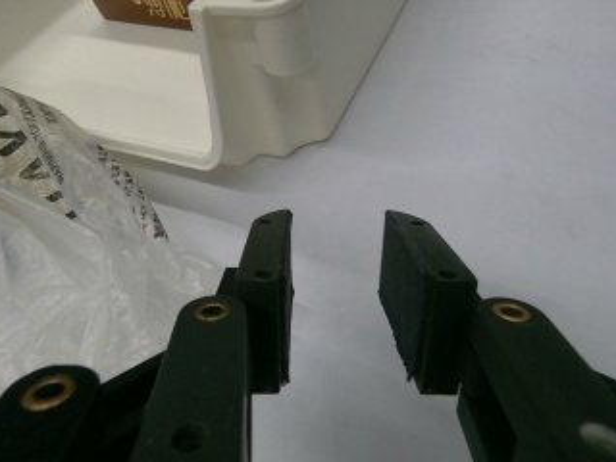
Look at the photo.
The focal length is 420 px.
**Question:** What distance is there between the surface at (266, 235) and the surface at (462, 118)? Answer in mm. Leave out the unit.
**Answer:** 138

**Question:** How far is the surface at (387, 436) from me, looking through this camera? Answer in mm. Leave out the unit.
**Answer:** 125

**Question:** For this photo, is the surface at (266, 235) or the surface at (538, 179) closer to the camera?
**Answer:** surface at (266, 235)

